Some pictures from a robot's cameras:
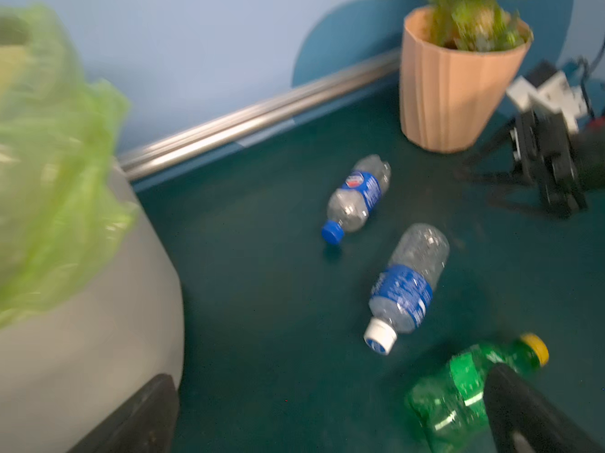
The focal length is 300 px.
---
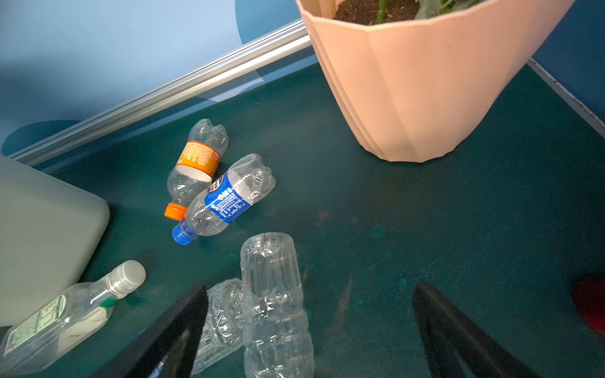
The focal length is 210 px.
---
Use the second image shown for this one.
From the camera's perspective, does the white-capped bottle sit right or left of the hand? Left
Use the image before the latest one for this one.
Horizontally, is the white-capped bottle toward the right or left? Right
